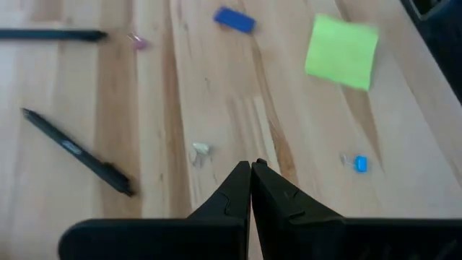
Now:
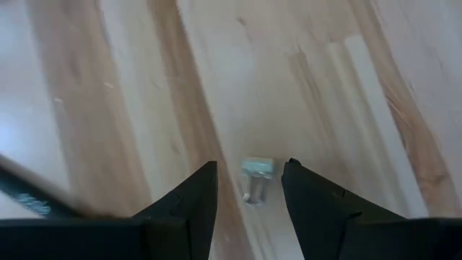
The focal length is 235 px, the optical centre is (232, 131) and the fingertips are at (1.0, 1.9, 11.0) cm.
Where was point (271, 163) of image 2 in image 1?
[208, 147]
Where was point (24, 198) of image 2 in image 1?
[65, 143]
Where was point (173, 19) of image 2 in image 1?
[173, 72]
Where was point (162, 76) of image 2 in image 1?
[161, 100]
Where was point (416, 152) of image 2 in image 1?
[280, 152]
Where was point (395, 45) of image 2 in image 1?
[276, 104]
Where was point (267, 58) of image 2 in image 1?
[216, 99]
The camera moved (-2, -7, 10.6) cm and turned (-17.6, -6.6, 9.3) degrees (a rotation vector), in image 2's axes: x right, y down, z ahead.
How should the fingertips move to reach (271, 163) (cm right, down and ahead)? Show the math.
Match in image 1: (208, 147)
Lens distortion: small
Corrected for the turn = (208, 147) rotated by (17.6, 6.6, -9.3) degrees = (232, 76)
Disparity in y = 76 - 163 = -87 px
Pixels from centre = 76 - 131 = -55 px
Depth = (focal length * move down - pixels from centre * move ahead) / disparity = (235 * (-7) - (-55) * 10.6) / (-87) = (-1645 - (-583)) / (-87) = -1062 / (-87) = 12.2 cm
Right of the camera = (x - centre x) * depth / focal length = (271 - 232) * 12.2 / 235 = 2.0 cm
Down from the camera = (y - centre y) * depth / focal length = (163 - 131) * 12.2 / 235 = 1.7 cm
Offset = (right, down, depth) - fingertips = (2.0, 1.7, 12.2) - (1.0, 1.9, 11.0) = (1.0, -0.2, 1.2) cm
Between the fingers? maybe
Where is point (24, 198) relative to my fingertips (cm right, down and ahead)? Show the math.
Match in image 1: (65, 143)
Lens distortion: small
Corrected for the turn = (65, 143) rotated by (17.6, 6.6, -9.3) degrees = (99, 95)
Disparity in y = 95 - 198 = -103 px
Pixels from centre = 95 - 131 = -36 px
Depth = (focal length * move down - pixels from centre * move ahead) / disparity = (235 * (-7) - (-36) * 10.6) / (-103) = (-1645 - (-381.6)) / (-103) = -1263.4 / (-103) = 12.3 cm
Right of the camera = (x - centre x) * depth / focal length = (24 - 232) * 12.3 / 235 = -10.9 cm
Down from the camera = (y - centre y) * depth / focal length = (198 - 131) * 12.3 / 235 = 3.5 cm
Offset = (right, down, depth) - fingertips = (-10.9, 3.5, 12.3) - (1.0, 1.9, 11.0) = (-11.9, 1.6, 1.3) cm
Between the fingers? no
